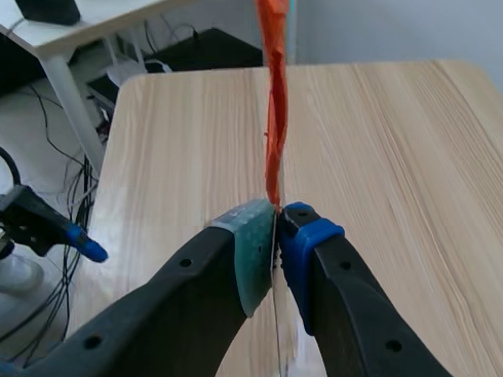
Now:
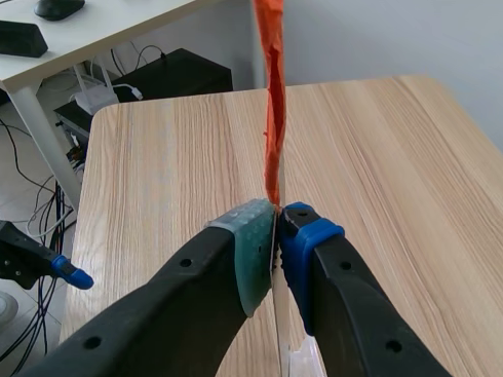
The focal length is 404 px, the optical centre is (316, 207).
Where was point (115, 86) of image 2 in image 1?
[147, 62]
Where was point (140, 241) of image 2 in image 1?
[159, 213]
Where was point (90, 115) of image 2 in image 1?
[118, 87]
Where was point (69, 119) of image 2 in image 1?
[100, 93]
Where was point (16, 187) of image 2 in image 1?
[48, 159]
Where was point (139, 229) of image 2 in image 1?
[159, 201]
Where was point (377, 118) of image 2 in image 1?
[411, 101]
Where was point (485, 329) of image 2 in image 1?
out of view
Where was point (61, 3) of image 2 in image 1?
out of view
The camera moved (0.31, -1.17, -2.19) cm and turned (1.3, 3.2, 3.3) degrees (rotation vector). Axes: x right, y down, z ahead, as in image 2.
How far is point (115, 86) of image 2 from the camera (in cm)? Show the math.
In image 1: (147, 62)
Lens distortion: small
Corrected for the turn = (147, 62) rotated by (-1.3, -3.2, -3.3) degrees = (113, 79)
Parallax in y = 79 − 86 = -7 px, too small to triangulate
Depth by eye ≈ 111.9 cm
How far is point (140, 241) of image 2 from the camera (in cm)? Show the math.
In image 1: (159, 213)
Lens distortion: small
Corrected for the turn = (159, 213) rotated by (-1.3, -3.2, -3.3) degrees = (133, 232)
Parallax in y = 232 − 241 = -9 px, too small to triangulate
Depth by eye ≈ 47.3 cm
